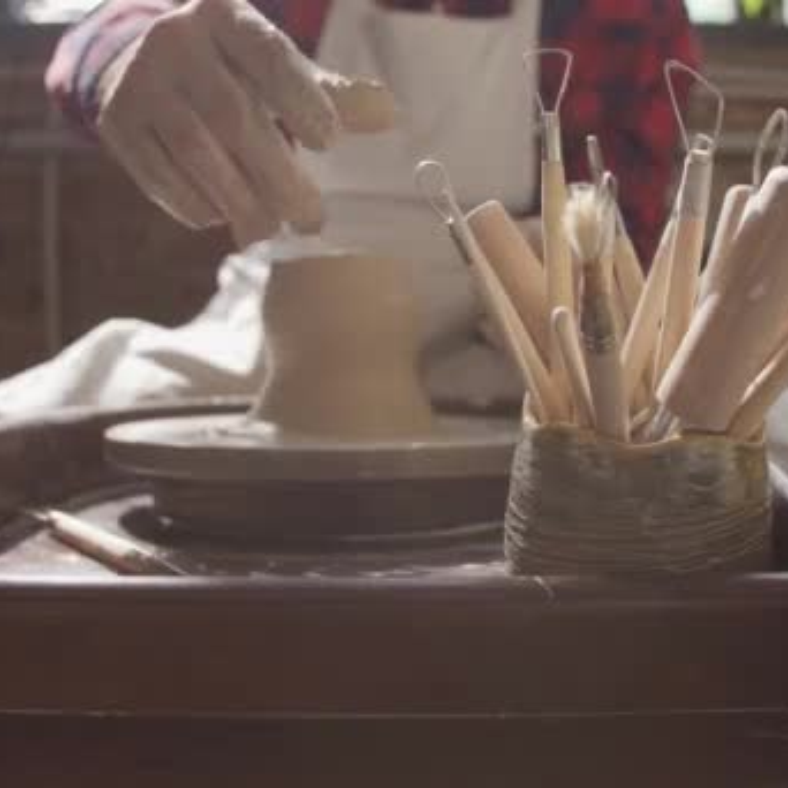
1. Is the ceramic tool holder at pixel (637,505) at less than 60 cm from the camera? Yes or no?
No
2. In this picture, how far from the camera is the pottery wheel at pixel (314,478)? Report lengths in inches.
44.0 in
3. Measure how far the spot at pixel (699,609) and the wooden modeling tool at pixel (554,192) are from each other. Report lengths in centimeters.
20.3 cm
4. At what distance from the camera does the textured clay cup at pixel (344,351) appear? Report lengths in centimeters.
123.7 cm
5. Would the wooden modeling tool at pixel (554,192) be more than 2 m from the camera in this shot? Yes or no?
No
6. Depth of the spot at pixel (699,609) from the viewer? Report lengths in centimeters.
88.1 cm
